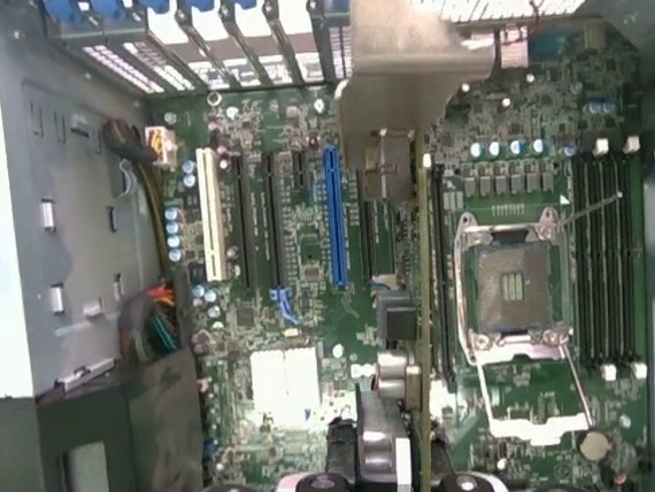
What distance is the surface at (616, 140) from the camera at? (in centimeters)
Answer:
34.3 centimetres
Compared to the surface at (58, 108), how much farther from the lens is the surface at (499, 367)? (in centimeters)
Answer:
8.5 centimetres
Tell me the distance from the viewpoint to the surface at (106, 338). (in centimeters)
Answer:
28.8 centimetres
Could you work out the distance between the surface at (522, 448) and the surface at (58, 108)? (in centimeters)
Answer:
34.5 centimetres
Which of the two, the surface at (295, 276) or the surface at (86, 347), is further from the camera?
Answer:
The surface at (295, 276)
Estimate how far from the lens the surface at (522, 448) is. (in centimeters)
Answer:
34.9 centimetres
Between the surface at (86, 347) and the surface at (499, 367), what's the distance? (in centimeters)
Answer:
25.4 centimetres
